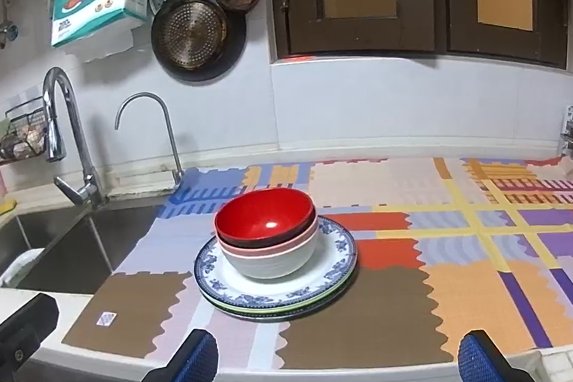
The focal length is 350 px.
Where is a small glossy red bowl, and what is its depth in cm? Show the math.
Position in the image: (258, 219)
Endpoints: (215, 226), (314, 209)
Size in the image = √((314 − 215)² + (226 − 209)²) = 100 px
Real size ≈ 12.4 cm
Distance = focal length × real size / size in the image = 350 × 12.4 / 100 = 43.4 cm
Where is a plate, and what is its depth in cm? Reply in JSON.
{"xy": [334, 257], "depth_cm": 45.4}
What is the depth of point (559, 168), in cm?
74.3
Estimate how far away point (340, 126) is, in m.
0.769
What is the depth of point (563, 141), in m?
0.738
